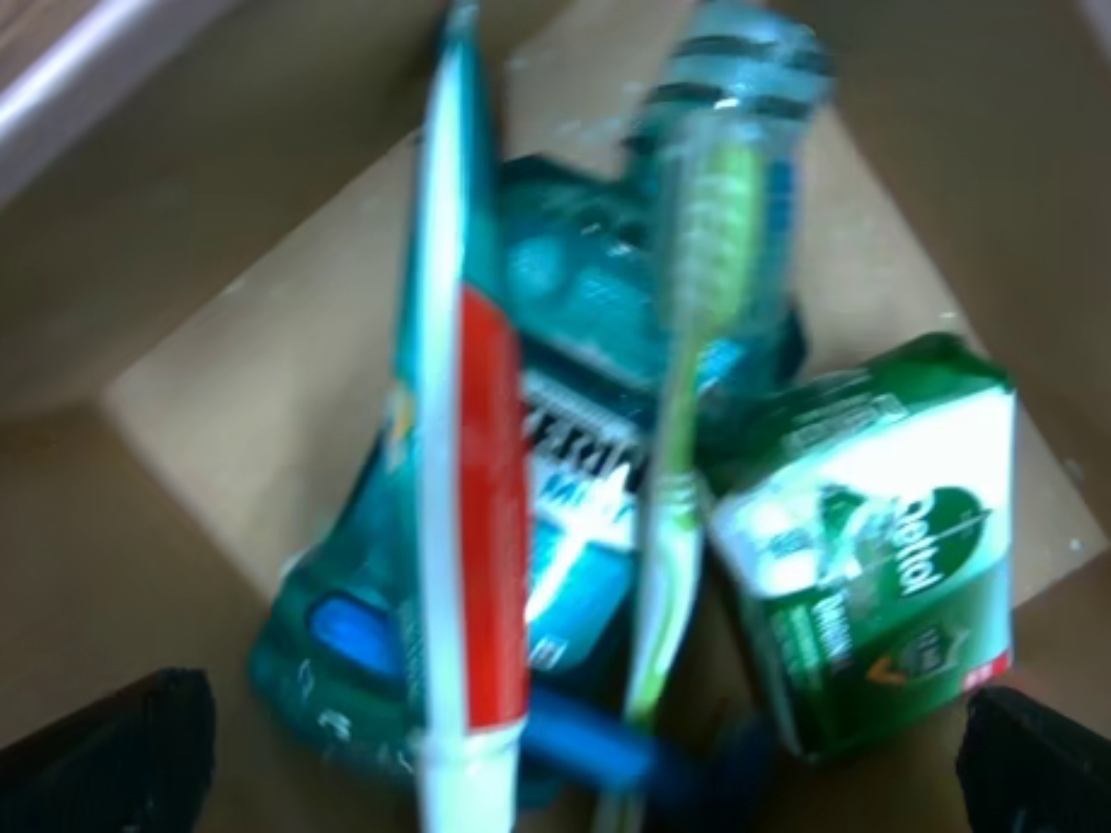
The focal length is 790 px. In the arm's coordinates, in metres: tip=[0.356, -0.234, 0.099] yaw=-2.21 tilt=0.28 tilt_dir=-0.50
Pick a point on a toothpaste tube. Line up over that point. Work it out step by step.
Toothpaste tube: pixel (453, 456)
Spot straight below the gripper: (590, 549)
Gap right in the image ≈ -0.022 m
Gap up in the image ≈ 0.023 m
Image right, in the arm's axes = (cos(yaw), sin(yaw)) = (cos(-2.21), sin(-2.21)) = (-0.597, -0.803)
Image up, in the arm's axes = (-sin(yaw), cos(yaw)) = (0.803, -0.597)
Move = gap right · image right + gap up · image up = -0.022 · (-0.597, -0.803) + 0.023 · (0.803, -0.597) = (0.032, 0.004) m
New position = tip + move = (0.356, -0.234) + (0.032, 0.004) = (0.388, -0.230) m
Distance to move = √(0.032² + 0.004²) = 0.032 m
Lined up before the move (within 0.02 m)? 0.032 ≥ 0.02, so no
